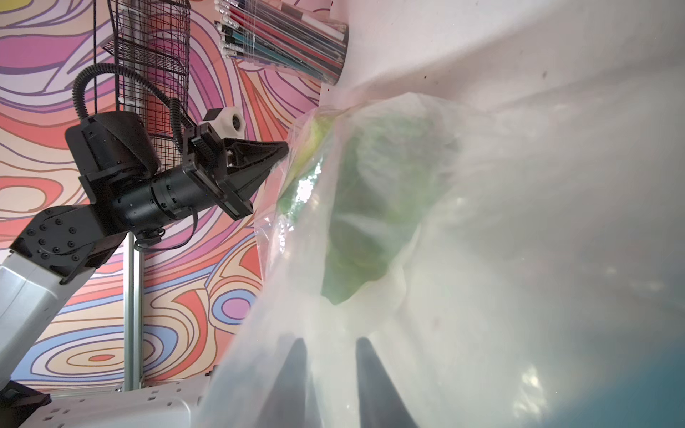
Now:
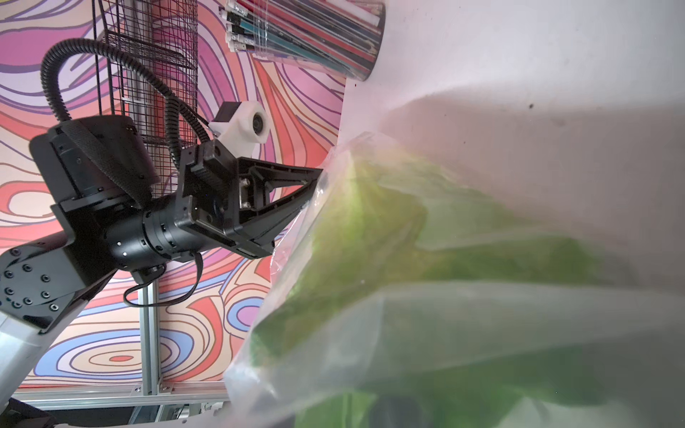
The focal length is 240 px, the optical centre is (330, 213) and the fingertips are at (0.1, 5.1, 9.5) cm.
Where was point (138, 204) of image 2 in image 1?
[148, 174]
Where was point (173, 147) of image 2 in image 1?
[175, 131]
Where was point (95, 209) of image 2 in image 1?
[111, 181]
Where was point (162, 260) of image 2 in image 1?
[164, 220]
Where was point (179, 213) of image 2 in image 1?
[186, 163]
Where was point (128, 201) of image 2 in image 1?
[137, 175]
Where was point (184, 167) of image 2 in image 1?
[186, 139]
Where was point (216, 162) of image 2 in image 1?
[209, 136]
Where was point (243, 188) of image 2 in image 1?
[228, 156]
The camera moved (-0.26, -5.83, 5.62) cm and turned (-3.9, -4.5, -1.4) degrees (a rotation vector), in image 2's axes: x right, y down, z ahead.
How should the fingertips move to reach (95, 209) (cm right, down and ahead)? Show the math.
Match in image 1: (111, 181)
Lens distortion: small
Corrected for the turn = (111, 181) rotated by (3.9, 4.5, 1.4) degrees = (142, 162)
Shift in x = 142 − 95 = 47 px
Pixels from centre = 142 − 330 = -188 px
Depth = (focal length × move right − pixels from centre × move ahead) / shift = (240 × (-0.26) − (-188) × 5.62) / 47 = (-62.4 − (-1056.56)) / 47 = 994.16 / 47 = 21.2 cm
Right of the camera = (x − centre x) × depth / focal length = (95 − 330) × 21.2 / 240 = -20.8 cm
Down from the camera = (y − centre y) × depth / focal length = (209 − 213) × 21.2 / 240 = -0.4 cm
From the fingertips = (right, down, depth) − fingertips = (-20.8, -0.4, 21.2) − (0.1, 5.1, 9.5) = (-20.9, -5.5, 11.7) cm
Between the fingers? no
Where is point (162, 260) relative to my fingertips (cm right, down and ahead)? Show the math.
Match in image 1: (164, 220)
Lens distortion: small
Corrected for the turn = (164, 220) rotated by (3.9, 4.5, 1.4) degrees = (190, 200)
Shift in y = 200 − 260 = -60 px
Pixels from centre = 200 − 213 = -13 px
Depth = (focal length × move down − pixels from centre × move ahead) / shift = (240 × (-5.83) − (-13) × 5.62) / (-60) = (-1399.2 − (-73.06)) / (-60) = -1326.14 / (-60) = 22.1 cm
Right of the camera ≈ -15.4 cm
Down from the camera ≈ 4.1 cm
From the fingertips = (right, down, depth) − fingertips = (-15.4, 4.1, 22.1) − (0.1, 5.1, 9.5) = (-15.5, -1.0, 12.6) cm
Between the fingers? no
